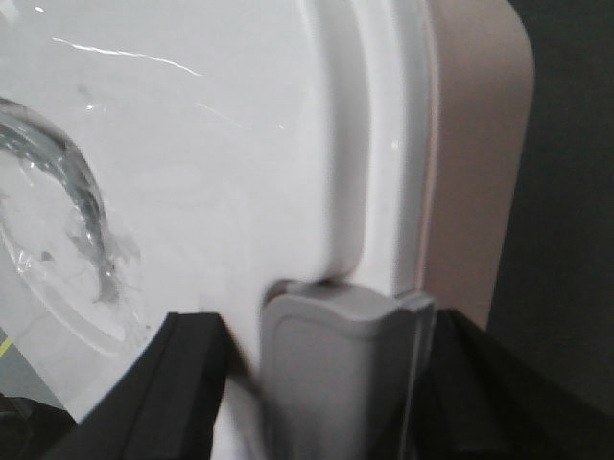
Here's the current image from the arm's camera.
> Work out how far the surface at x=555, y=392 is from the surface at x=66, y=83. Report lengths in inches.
5.5 in
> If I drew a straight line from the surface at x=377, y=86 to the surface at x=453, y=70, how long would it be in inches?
0.5 in
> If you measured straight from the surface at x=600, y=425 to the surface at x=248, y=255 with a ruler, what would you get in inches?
2.7 in
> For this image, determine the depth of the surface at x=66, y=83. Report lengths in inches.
5.4 in
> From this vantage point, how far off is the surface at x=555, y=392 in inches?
3.1 in
